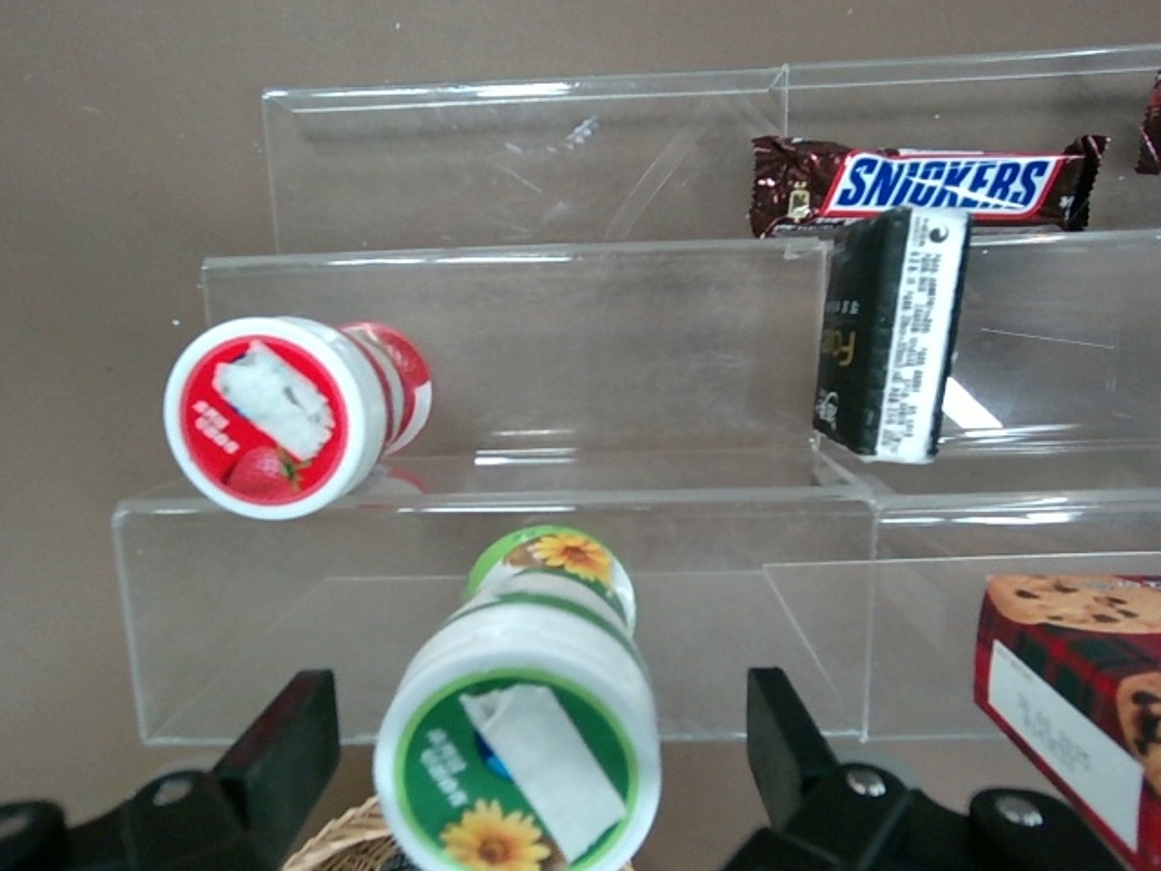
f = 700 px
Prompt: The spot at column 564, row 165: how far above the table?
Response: Its height is 0.0 cm.

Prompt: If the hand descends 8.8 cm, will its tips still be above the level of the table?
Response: yep

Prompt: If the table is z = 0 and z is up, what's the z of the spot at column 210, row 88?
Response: Its height is 0.0 cm.

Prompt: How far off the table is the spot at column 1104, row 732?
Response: Its height is 20.7 cm.

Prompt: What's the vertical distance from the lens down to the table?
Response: The camera is at 35.0 cm.

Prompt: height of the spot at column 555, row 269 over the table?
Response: Its height is 8.5 cm.

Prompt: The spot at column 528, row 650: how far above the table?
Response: It's 23.0 cm up.

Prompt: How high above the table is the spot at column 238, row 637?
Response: Its height is 14.6 cm.

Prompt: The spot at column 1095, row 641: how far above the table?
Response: It's 19.0 cm up.

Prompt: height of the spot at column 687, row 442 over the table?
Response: It's 8.0 cm up.

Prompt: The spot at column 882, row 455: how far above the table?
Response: It's 13.8 cm up.

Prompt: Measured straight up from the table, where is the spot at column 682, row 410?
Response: Its height is 8.1 cm.

